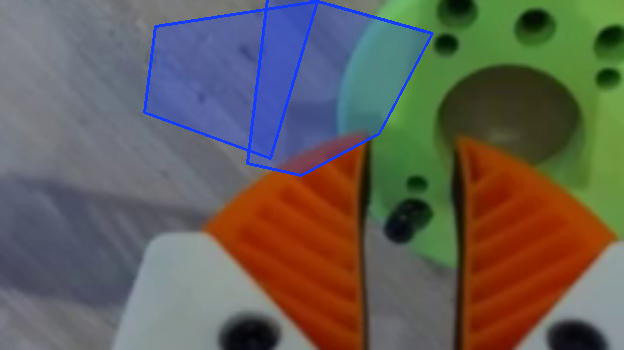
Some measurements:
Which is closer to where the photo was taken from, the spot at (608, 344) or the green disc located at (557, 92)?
the spot at (608, 344)
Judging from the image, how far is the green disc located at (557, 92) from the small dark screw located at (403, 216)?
roughly 52 mm
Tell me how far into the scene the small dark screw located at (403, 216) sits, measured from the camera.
roughly 201 mm
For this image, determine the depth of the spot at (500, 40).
roughly 197 mm
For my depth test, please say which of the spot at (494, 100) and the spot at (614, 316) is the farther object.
the spot at (494, 100)
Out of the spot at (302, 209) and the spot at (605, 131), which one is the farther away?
the spot at (605, 131)
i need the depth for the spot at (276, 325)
roughly 145 mm
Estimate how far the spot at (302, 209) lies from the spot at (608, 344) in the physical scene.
roughly 70 mm
